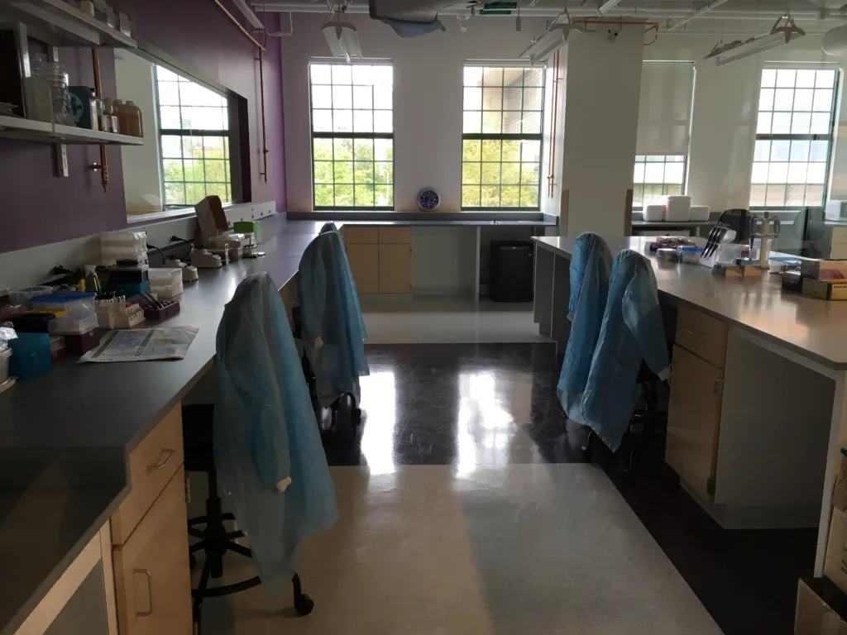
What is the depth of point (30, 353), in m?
1.845
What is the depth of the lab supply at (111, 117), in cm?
255.8
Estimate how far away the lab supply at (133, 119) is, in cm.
296.4
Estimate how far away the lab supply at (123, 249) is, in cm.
323.1
